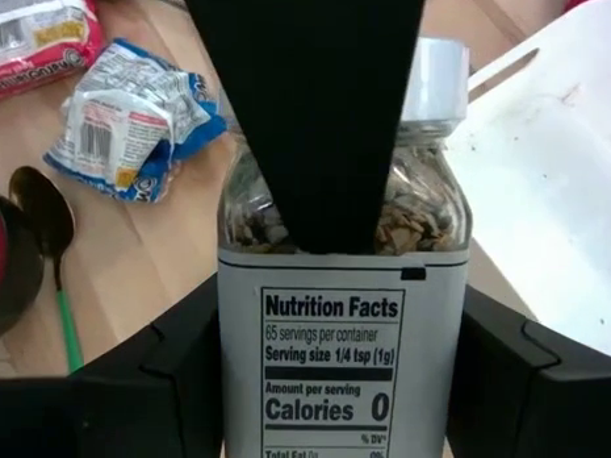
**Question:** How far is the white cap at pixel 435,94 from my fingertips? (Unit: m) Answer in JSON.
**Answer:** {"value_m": 0.059}

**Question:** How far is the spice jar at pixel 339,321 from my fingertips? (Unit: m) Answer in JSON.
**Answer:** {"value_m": 0.042}

